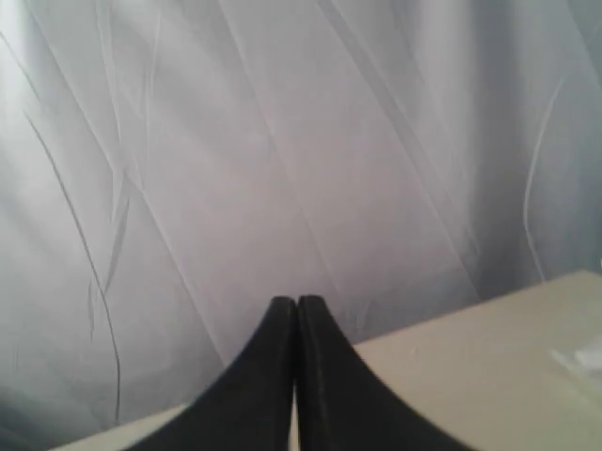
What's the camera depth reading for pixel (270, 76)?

73.1 centimeters.

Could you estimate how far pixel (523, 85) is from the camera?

72.2 centimeters.

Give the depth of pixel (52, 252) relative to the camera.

81.9 centimeters.

